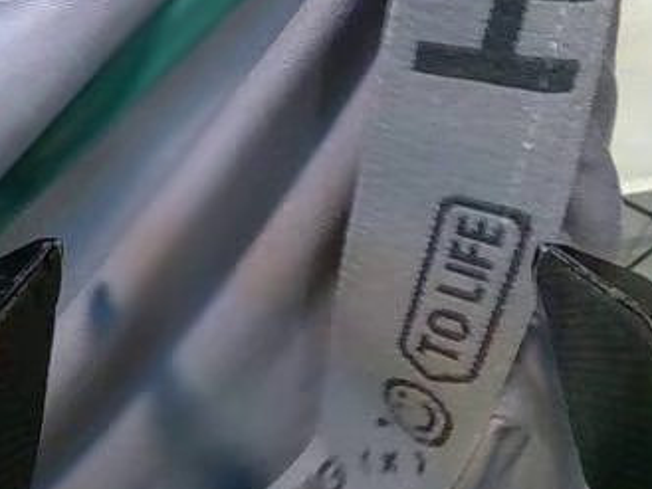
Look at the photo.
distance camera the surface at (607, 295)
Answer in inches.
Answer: 4.0 inches
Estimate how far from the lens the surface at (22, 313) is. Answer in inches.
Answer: 3.6 inches
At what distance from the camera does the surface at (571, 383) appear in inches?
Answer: 4.3 inches
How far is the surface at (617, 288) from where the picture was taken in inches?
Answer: 3.9 inches
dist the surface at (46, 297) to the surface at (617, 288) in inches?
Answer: 2.7 inches
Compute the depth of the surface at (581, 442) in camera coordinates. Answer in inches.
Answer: 4.1 inches
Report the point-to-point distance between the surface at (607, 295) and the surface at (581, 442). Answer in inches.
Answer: 0.7 inches
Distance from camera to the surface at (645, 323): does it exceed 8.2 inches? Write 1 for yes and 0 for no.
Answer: 0
